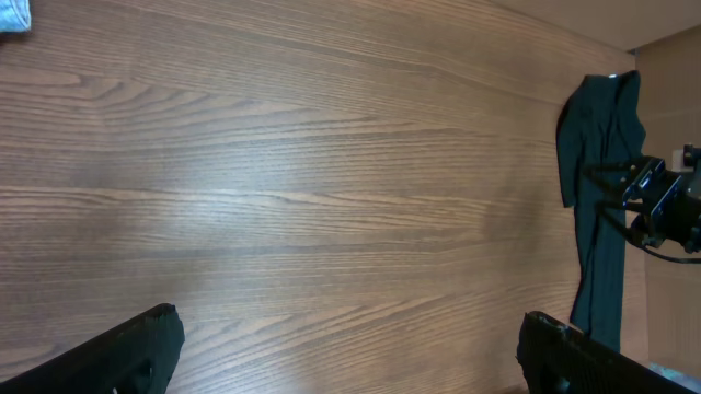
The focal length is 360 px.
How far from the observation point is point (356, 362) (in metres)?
0.513

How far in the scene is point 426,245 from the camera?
0.579 metres

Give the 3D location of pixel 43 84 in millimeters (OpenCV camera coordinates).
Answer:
(-323, -118, 368)

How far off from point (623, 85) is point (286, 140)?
86.4 centimetres

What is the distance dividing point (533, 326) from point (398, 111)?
0.509 m

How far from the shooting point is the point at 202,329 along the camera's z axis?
0.424 metres

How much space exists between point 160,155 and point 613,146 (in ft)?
3.090

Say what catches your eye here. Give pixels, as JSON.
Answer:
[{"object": "clothes", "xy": [596, 192]}]

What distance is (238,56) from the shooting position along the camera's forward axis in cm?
46.0

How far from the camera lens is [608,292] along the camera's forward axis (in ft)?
2.607

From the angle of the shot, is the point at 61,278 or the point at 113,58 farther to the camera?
the point at 113,58

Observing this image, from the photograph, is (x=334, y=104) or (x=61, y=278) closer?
(x=61, y=278)

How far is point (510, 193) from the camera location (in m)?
0.673

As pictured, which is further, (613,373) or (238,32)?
(238,32)

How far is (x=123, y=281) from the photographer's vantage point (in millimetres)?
391

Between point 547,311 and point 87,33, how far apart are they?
2.799 feet

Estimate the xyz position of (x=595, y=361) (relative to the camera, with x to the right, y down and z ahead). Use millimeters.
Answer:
(47, 31, 68)

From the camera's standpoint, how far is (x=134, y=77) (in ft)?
1.331
